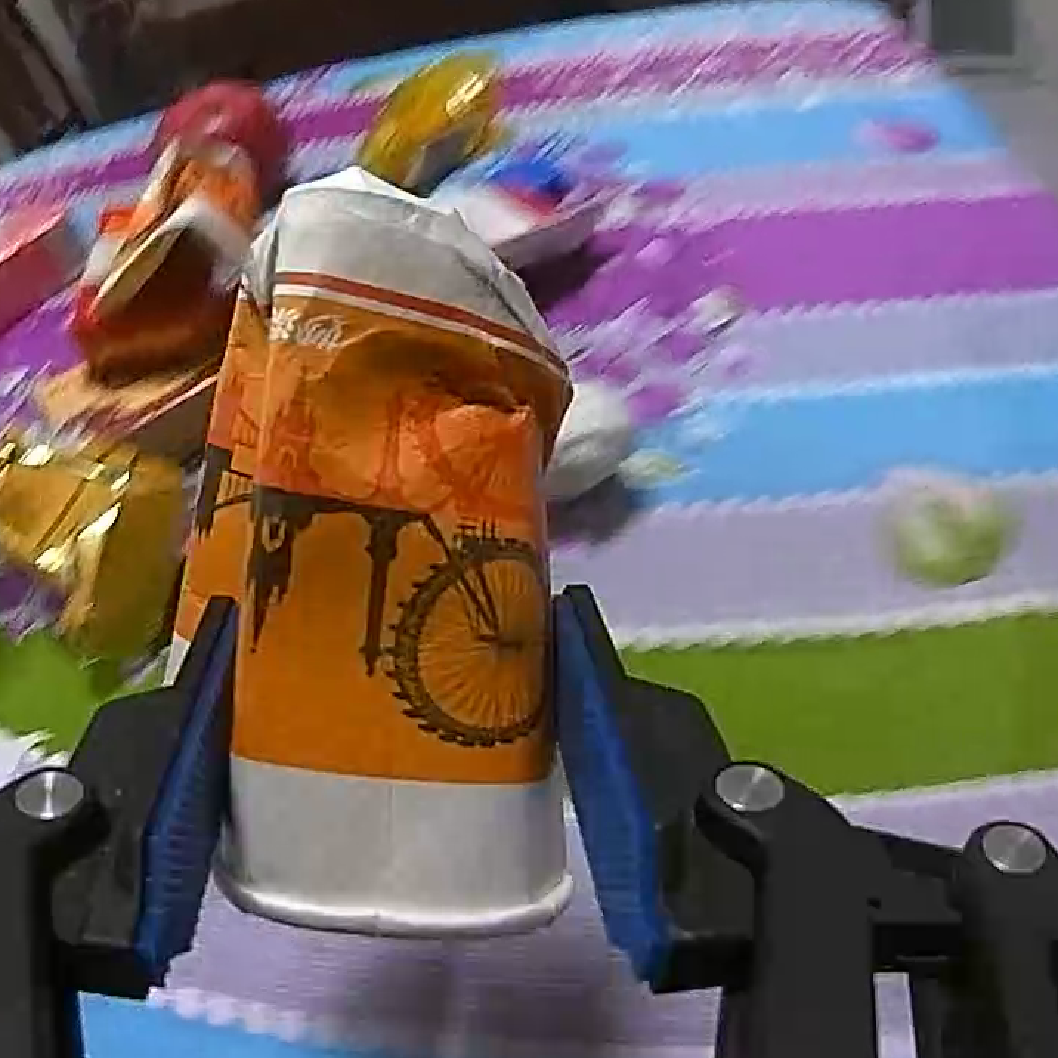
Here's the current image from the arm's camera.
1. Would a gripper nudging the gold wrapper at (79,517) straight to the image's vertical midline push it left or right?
Right.
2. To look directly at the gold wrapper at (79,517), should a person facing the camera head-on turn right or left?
Right.
